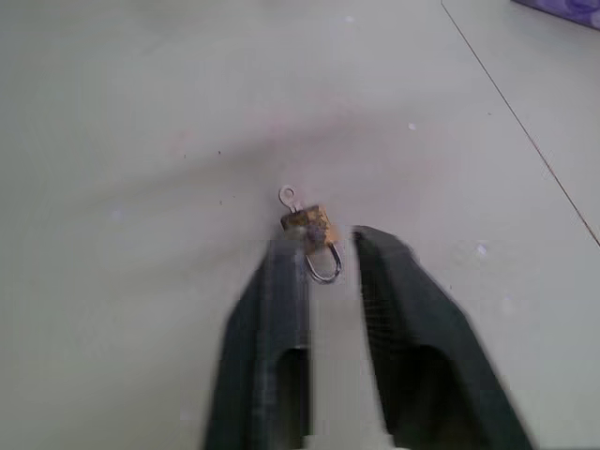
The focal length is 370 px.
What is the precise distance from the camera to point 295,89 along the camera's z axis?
232 millimetres

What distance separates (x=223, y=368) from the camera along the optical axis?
6.1 centimetres

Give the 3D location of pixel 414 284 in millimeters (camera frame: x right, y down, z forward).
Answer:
(23, 11, 70)

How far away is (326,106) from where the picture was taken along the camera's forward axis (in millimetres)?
233

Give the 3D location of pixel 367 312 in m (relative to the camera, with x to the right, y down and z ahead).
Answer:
(0.016, 0.019, 0.080)

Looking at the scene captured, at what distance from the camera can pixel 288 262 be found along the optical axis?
7.8cm

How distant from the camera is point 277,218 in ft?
0.62

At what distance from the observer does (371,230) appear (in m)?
0.09

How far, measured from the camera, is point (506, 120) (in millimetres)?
272

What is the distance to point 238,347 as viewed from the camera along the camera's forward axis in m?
0.06

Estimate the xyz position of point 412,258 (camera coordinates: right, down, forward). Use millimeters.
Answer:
(24, 7, 77)

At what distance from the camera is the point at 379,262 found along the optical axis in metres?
0.08
